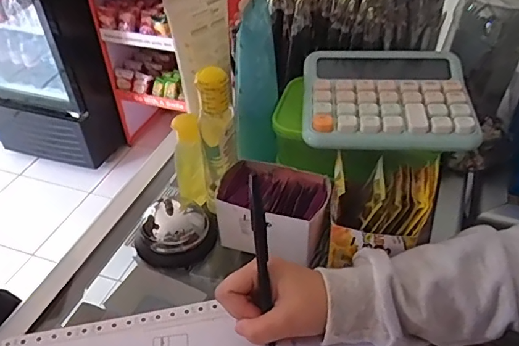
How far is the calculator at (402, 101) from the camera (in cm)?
42.7
